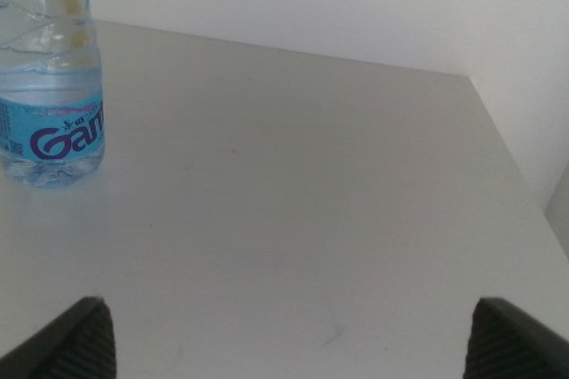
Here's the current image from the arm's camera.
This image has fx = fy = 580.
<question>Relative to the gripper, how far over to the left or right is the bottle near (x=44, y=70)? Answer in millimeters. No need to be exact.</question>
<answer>Left: 128mm.</answer>
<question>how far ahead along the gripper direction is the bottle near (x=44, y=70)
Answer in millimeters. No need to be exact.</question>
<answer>223mm.</answer>
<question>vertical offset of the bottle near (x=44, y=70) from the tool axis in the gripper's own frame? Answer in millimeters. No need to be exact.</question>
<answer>Up: 18mm.</answer>
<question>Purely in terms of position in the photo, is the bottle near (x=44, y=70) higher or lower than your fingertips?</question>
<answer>Higher.</answer>
